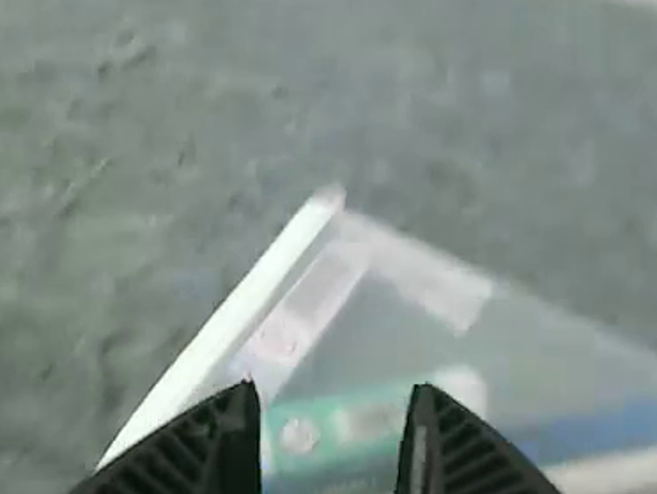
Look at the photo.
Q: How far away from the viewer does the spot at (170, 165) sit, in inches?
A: Estimated at 10.6in.
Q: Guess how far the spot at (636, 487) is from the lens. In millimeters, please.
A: 214mm.
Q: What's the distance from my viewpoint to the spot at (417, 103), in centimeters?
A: Its depth is about 30.6cm.
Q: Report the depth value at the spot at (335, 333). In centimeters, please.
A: The camera is 22.9cm from the spot at (335, 333).
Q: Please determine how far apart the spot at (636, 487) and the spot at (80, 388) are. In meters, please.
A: Estimated: 0.151m.
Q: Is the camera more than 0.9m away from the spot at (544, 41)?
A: no
